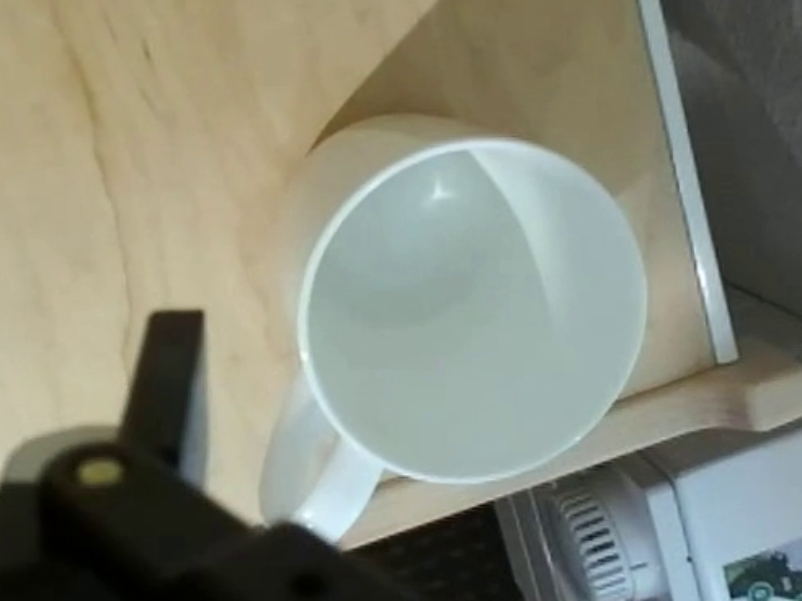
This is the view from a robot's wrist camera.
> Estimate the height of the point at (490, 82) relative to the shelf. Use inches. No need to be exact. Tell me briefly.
Its height is 0 in.
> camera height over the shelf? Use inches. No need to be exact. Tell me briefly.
The camera is at 15 in.
